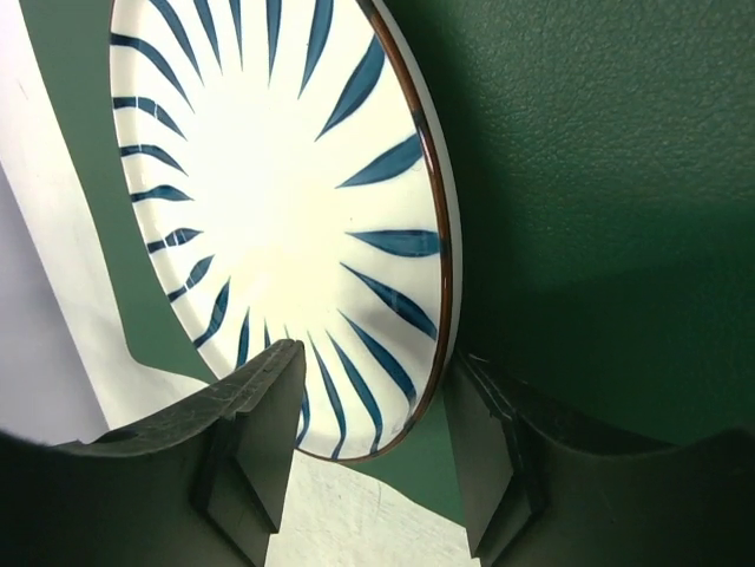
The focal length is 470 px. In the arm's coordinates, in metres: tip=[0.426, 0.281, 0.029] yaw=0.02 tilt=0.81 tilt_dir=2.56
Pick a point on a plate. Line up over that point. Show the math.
Plate: pixel (287, 164)
Going straight down, the gripper lands at: (385, 328)
Error right in the picture ~ -0.049 m
Error up in the picture ~ 0.047 m
Picture right, in the arm's axes = (cos(yaw), sin(yaw)) = (cos(0.02), sin(0.02)) = (1.000, 0.020)
Picture up, in the arm's axes = (-sin(yaw), cos(yaw)) = (-0.020, 1.000)
Move = error right * picture right + error up * picture up = -0.049 * (1.000, 0.020) + 0.047 * (-0.020, 1.000) = (-0.050, 0.046) m
Target = tip + move = (0.426, 0.281) + (-0.050, 0.046) = (0.376, 0.327) m
Length of the move = sqrt((-0.050)**2 + 0.046**2) = 0.068 m
Lined up to begin with (within 0.02 m)? 0.068 >= 0.02, so no
